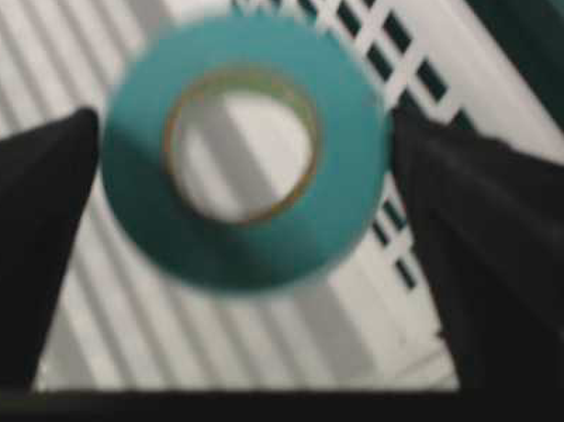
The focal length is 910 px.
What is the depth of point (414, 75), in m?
0.239
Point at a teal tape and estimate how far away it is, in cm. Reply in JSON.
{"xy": [274, 252], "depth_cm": 14.2}
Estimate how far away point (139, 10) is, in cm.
35.0
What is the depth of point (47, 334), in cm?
13.2
